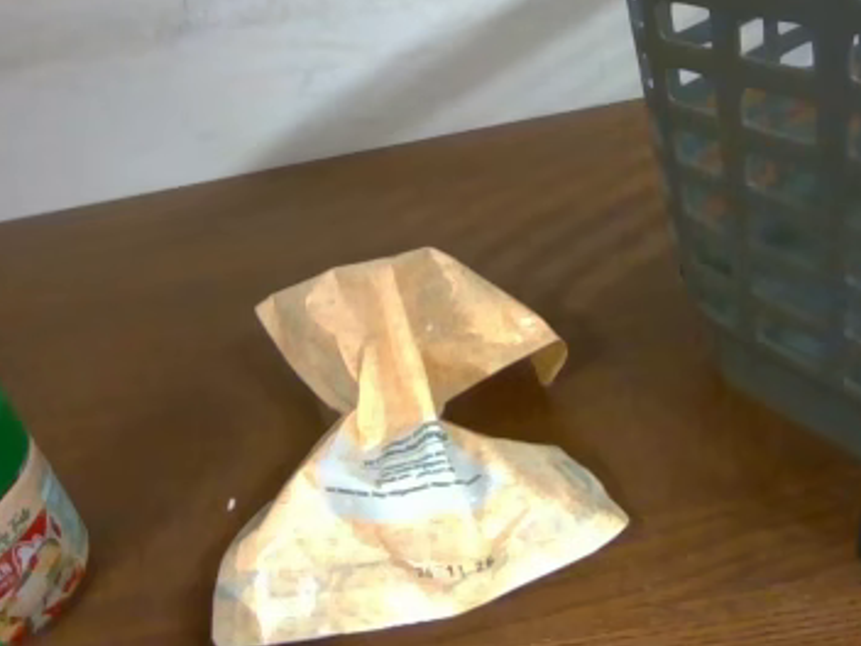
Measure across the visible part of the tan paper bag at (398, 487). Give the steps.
Physical size ≈ 13.7 cm
Edge pixels: (349, 268), (428, 617)
Size in the image = √((428 − 349)² + (617 − 268)²) = 358 px
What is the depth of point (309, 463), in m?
0.272
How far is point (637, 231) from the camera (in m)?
0.460
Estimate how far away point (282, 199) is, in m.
0.580
